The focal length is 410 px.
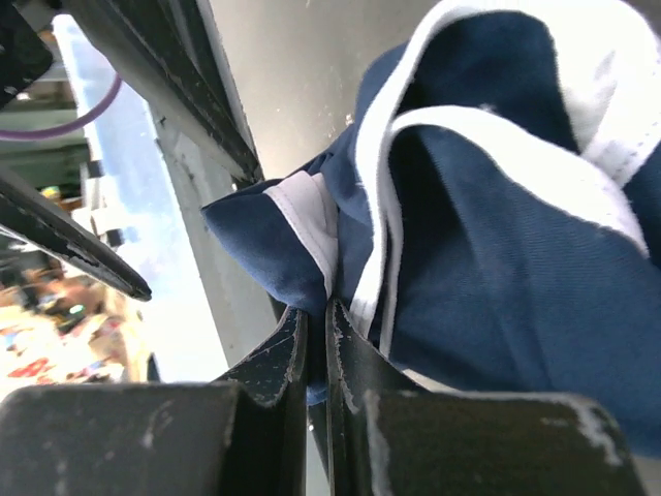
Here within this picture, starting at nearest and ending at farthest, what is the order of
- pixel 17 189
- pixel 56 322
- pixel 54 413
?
pixel 54 413 < pixel 17 189 < pixel 56 322

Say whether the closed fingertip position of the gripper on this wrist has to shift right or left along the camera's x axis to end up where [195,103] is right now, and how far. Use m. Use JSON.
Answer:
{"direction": "left", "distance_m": 0.032}

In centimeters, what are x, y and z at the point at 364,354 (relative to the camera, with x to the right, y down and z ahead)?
(0.8, 2.4, 9.2)

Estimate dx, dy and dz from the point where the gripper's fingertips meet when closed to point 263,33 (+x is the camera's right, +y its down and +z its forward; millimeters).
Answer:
(-25, -115, 26)

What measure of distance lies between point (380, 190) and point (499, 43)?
3.8 centimetres

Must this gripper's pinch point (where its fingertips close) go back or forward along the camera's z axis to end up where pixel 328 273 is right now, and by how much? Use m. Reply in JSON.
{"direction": "back", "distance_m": 0.019}

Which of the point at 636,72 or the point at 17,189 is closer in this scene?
the point at 636,72

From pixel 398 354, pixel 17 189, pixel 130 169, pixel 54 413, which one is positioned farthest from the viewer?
pixel 130 169

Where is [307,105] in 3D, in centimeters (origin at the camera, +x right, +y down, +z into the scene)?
(-0.9, -5.8, 16.2)

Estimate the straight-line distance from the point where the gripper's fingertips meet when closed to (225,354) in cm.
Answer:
20.8

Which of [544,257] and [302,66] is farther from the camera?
[302,66]

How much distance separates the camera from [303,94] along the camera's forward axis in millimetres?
162

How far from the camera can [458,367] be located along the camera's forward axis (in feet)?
0.358

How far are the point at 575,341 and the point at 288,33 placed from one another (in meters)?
0.148

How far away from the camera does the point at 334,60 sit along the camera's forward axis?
0.463 feet

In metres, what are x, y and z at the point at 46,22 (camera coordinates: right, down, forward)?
(-0.091, -0.073, 0.128)

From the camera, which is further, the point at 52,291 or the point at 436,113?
the point at 52,291

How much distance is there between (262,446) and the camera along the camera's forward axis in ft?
0.134

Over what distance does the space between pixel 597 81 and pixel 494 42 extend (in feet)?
0.066

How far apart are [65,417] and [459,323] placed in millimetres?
92

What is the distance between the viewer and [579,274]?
0.225 feet

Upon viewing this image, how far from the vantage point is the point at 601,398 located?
0.233 feet

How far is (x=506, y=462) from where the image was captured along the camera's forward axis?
0.099ft

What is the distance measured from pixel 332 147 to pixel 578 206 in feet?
0.322

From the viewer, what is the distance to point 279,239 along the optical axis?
0.413 ft

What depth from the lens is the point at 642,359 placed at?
2.53 inches

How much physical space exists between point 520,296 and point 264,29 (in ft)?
0.509
